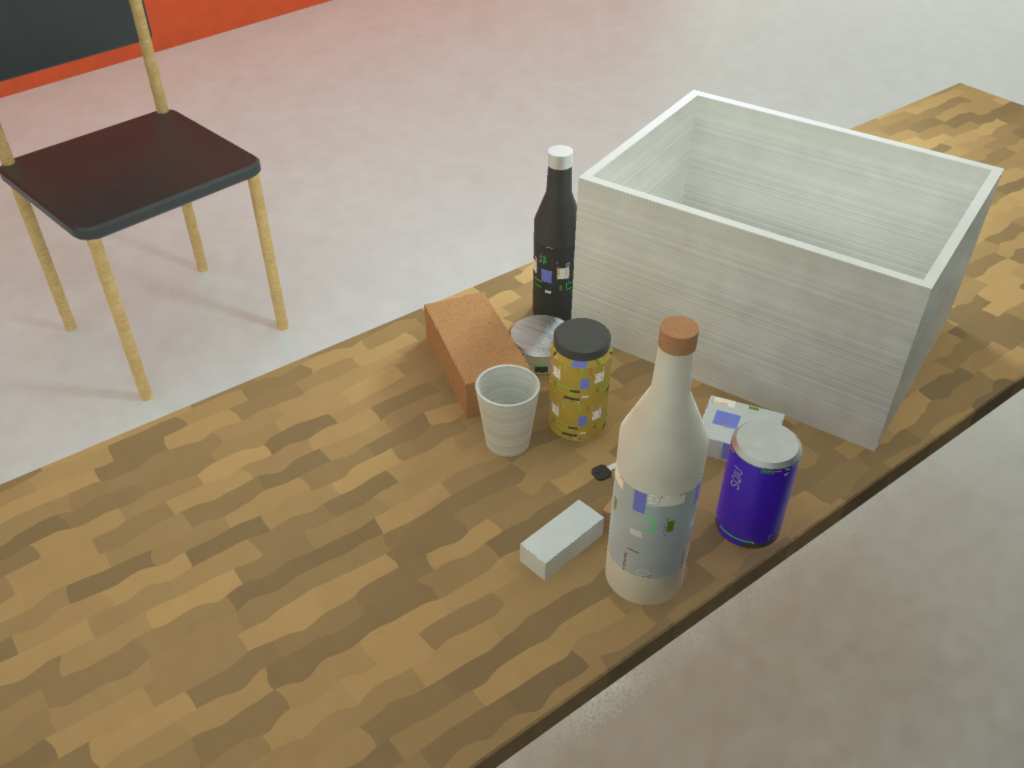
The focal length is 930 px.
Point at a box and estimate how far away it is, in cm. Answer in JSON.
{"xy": [469, 343], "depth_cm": 111.2}
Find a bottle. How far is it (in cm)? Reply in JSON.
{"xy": [658, 475], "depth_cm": 77.6}
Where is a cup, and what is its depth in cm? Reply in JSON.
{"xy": [510, 419], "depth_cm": 99.4}
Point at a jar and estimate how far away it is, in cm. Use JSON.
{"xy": [579, 379], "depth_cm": 99.3}
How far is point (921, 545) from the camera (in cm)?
183.5
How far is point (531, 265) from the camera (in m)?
1.336
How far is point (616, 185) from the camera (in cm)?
106.3
